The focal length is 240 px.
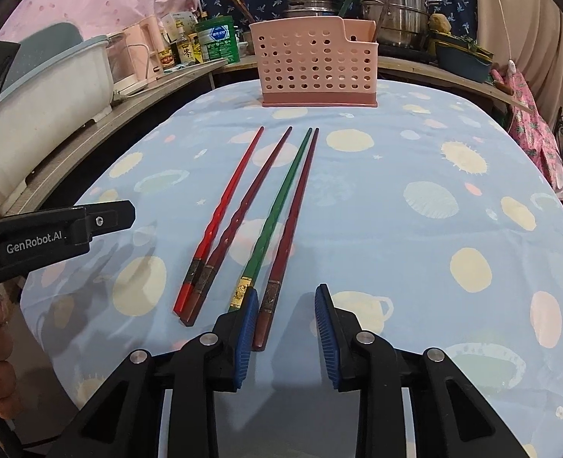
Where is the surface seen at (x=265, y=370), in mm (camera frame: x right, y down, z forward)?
(-8, 70, 103)

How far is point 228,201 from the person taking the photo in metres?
0.192

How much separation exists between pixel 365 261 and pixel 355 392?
3.04 inches

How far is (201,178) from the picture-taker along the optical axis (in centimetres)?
22.5

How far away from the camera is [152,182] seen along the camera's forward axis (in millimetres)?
240

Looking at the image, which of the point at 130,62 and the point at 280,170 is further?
the point at 130,62

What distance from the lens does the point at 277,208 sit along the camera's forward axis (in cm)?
17.7

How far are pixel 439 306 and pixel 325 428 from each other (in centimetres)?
9.0

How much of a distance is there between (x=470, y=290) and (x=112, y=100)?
27.90 inches

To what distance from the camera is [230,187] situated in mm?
202

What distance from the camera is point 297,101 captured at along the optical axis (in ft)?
1.090

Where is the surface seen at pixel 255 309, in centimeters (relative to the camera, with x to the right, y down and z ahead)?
(-1.3, 4.0, 11.4)

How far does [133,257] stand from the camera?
16.7cm

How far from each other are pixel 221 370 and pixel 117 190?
280 mm

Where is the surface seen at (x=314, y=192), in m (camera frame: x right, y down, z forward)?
(0.026, -0.029, 0.187)

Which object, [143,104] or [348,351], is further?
[143,104]

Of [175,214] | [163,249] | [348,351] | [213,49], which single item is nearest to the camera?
[348,351]

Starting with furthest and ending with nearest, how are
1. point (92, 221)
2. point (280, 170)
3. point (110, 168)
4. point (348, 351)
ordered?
point (110, 168)
point (280, 170)
point (92, 221)
point (348, 351)

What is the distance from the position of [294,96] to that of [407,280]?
31.7 cm

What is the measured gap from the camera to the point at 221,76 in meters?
0.669

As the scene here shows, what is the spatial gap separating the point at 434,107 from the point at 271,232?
0.380 metres

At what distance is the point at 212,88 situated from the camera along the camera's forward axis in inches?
25.68

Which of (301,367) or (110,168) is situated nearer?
(301,367)
